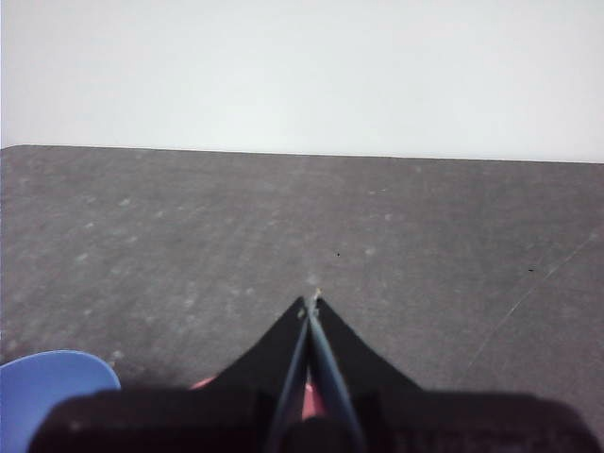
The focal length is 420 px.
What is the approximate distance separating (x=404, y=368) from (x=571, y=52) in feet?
1.771

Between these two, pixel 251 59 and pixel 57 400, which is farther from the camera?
pixel 251 59

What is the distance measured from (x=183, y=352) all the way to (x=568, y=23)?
2.211 ft

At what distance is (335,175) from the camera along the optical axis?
0.724m

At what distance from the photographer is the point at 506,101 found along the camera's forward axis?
68.5 cm

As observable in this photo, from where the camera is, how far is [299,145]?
31.61 inches

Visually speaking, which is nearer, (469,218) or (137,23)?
(469,218)

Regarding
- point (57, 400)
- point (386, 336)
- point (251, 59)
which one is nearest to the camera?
point (57, 400)

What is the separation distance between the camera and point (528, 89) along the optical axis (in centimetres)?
66.7

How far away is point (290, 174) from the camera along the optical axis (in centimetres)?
73.9

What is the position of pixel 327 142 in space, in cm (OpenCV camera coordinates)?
(3.4, -15.4, 78.7)

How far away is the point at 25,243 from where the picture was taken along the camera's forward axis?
2.020ft

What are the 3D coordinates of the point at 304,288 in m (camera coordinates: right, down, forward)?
(-0.006, 0.074, 0.500)

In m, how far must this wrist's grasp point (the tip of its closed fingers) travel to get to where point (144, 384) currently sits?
0.337

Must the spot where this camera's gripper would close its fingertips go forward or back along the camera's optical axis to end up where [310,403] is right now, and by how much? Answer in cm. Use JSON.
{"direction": "forward", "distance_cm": 9.1}

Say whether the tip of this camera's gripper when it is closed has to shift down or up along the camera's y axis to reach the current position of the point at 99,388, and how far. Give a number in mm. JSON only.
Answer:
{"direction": "down", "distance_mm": 108}

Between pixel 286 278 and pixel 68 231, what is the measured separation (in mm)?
355

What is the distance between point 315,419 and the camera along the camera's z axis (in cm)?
8.2

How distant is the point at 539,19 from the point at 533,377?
1.668 feet

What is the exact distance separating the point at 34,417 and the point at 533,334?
0.459 metres

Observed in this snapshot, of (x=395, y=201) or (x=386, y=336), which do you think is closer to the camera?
(x=386, y=336)

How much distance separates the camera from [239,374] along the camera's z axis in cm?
8.3

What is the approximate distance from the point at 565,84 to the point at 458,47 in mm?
173

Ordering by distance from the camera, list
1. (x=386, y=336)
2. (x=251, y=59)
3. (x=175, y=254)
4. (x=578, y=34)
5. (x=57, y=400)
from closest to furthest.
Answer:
(x=57, y=400)
(x=386, y=336)
(x=175, y=254)
(x=578, y=34)
(x=251, y=59)

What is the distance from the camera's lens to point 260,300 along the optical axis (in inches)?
19.23

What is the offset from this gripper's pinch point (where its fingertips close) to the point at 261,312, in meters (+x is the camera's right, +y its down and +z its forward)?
(-0.053, 0.072, 0.339)

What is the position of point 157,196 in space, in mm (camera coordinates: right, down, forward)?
(-251, -47, 703)
